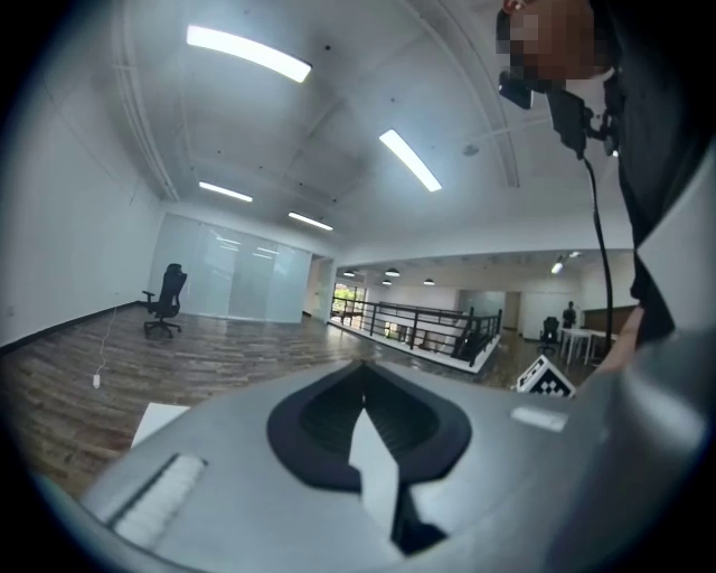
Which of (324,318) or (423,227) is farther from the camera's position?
(324,318)

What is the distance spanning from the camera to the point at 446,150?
2100 mm

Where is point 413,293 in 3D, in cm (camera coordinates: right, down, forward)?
(182.4, 42.2, 555.7)

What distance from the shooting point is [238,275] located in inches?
145.64

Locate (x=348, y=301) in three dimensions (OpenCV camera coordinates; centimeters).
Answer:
(-33.5, 63.3, 522.8)

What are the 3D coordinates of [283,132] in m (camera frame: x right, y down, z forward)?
(-1.259, -2.480, 2.146)

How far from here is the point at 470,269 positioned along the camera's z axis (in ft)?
15.90

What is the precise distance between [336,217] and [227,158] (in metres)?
3.25

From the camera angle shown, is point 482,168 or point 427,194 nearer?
point 482,168

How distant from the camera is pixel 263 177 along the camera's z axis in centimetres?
320.2

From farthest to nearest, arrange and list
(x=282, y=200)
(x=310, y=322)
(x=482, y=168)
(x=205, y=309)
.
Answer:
(x=310, y=322) > (x=282, y=200) > (x=205, y=309) > (x=482, y=168)

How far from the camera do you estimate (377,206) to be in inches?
164.02

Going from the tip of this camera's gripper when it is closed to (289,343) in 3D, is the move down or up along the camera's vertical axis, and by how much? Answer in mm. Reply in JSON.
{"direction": "down", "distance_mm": 1092}

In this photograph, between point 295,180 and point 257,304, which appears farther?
point 257,304

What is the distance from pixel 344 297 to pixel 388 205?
3036 millimetres

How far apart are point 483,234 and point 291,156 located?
3.89 m

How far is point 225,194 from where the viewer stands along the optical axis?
3.33 meters

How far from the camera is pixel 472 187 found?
100.80 inches

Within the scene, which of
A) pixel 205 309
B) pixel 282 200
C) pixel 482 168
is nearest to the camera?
pixel 482 168

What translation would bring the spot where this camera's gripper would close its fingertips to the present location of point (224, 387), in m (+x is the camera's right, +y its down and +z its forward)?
(-1.277, 0.951, 1.080)

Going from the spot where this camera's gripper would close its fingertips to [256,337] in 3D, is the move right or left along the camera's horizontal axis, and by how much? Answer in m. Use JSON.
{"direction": "left", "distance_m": 1.904}

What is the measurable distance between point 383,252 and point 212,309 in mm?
4437

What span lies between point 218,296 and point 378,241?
13.909ft

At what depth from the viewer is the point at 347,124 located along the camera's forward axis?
202.4cm

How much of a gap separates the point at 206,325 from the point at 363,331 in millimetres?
3780

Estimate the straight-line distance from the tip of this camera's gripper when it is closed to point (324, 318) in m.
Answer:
5.43

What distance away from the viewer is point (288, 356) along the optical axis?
7.586ft
